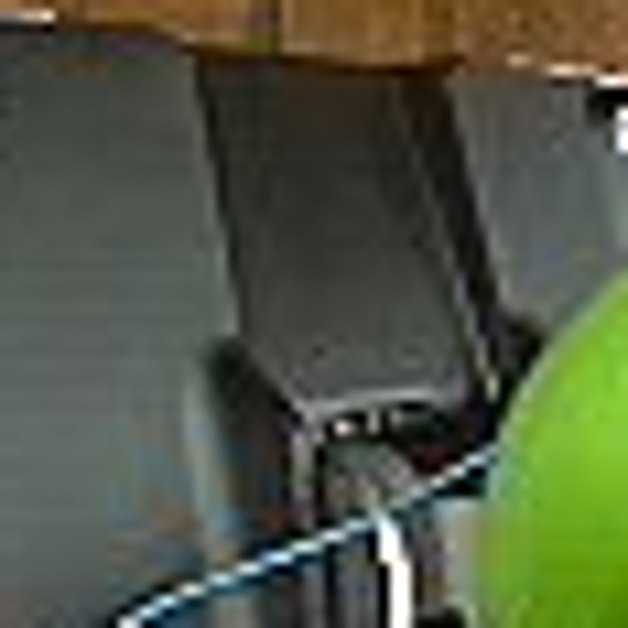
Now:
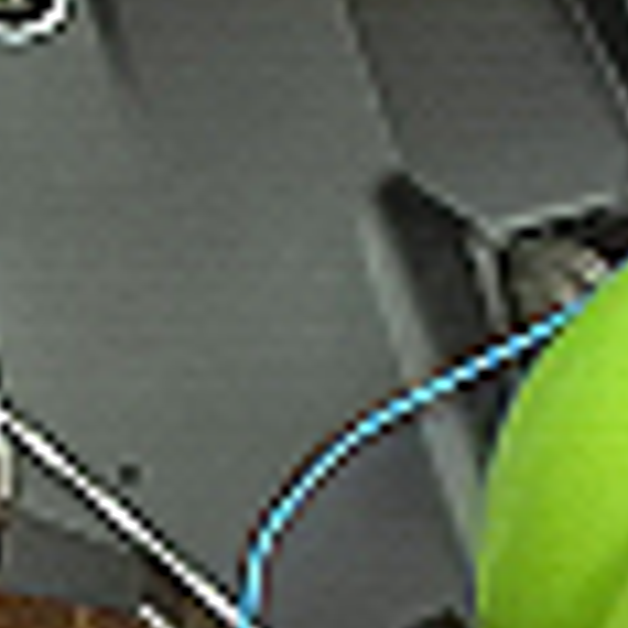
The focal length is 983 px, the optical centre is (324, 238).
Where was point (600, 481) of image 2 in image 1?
moved
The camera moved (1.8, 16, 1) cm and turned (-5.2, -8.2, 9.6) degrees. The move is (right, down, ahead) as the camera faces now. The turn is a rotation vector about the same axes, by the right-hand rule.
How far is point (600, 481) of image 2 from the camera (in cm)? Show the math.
In image 1: it moved, so can't triangulate
Depth by eye ≈ 12.0 cm
